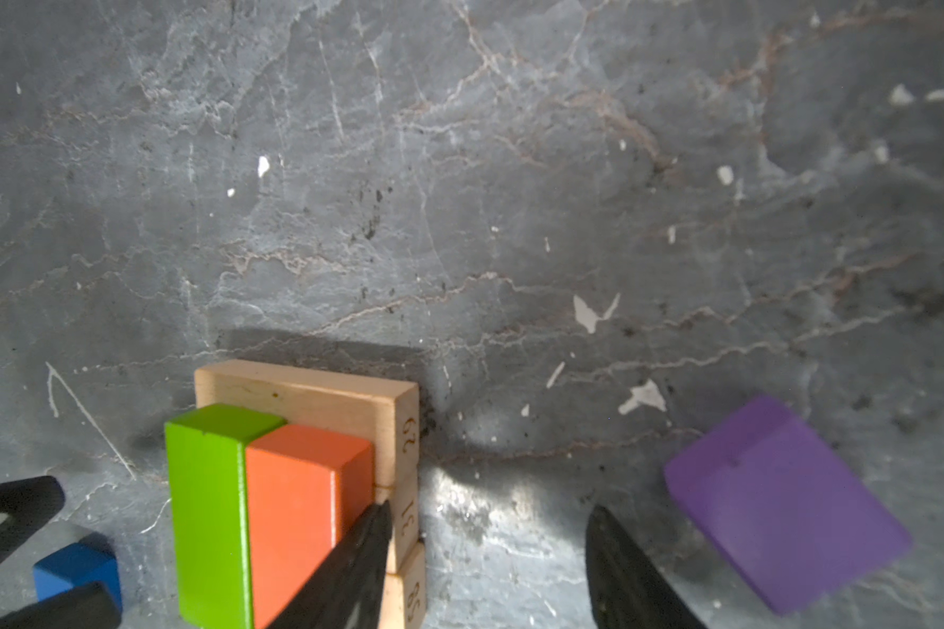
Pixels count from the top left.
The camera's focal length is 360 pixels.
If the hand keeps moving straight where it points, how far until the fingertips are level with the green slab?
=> 1.3 centimeters
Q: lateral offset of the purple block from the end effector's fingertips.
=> right 5.7 centimeters
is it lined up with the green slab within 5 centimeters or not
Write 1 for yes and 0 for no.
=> 0
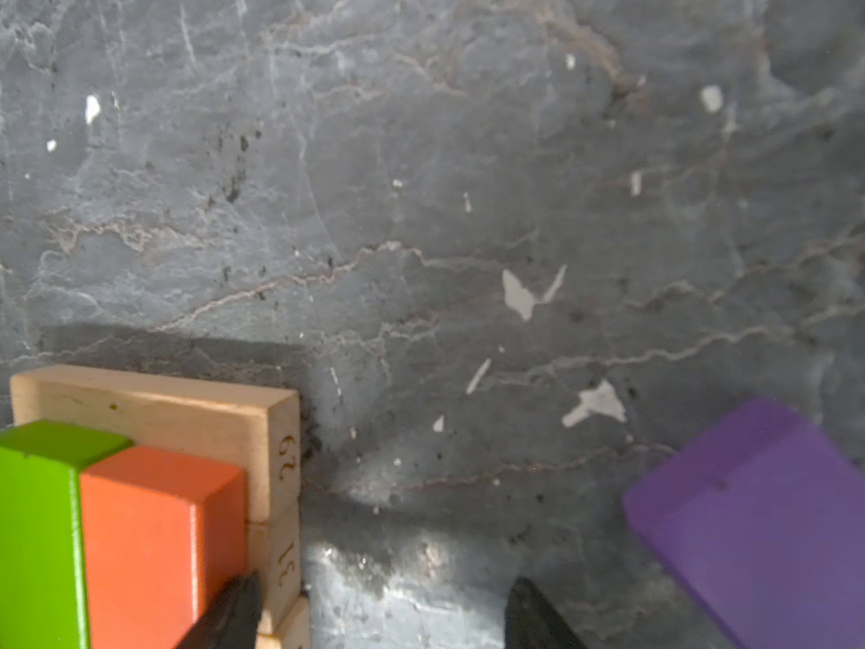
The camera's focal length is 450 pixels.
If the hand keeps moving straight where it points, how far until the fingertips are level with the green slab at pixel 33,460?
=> 1.2 centimeters
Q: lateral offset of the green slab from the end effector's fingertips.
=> left 7.1 centimeters
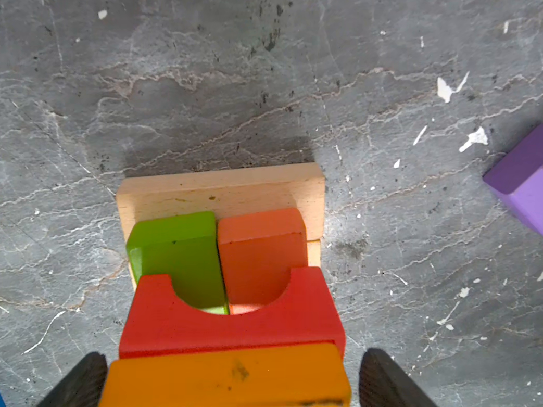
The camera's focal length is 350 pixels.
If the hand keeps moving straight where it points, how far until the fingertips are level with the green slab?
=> 3.1 centimeters
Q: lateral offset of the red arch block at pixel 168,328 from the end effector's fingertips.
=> left 1.8 centimeters
